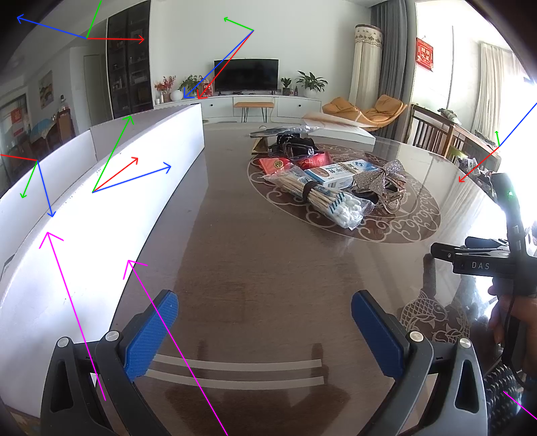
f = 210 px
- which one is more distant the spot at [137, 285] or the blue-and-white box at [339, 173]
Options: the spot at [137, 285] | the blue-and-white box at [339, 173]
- the blue-and-white box at [339, 173]
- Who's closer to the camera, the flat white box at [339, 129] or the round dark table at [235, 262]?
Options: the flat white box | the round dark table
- the round dark table
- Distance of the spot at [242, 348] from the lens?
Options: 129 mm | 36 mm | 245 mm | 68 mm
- 129 mm
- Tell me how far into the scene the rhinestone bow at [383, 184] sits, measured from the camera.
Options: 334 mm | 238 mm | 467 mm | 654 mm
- 238 mm
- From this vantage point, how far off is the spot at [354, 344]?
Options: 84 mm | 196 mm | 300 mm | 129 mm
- 129 mm
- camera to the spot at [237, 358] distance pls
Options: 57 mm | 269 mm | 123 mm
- 123 mm
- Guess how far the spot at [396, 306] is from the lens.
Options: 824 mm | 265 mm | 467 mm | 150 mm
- 150 mm
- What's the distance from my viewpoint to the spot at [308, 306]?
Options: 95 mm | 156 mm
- 156 mm
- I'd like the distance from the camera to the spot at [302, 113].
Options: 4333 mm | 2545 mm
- 2545 mm
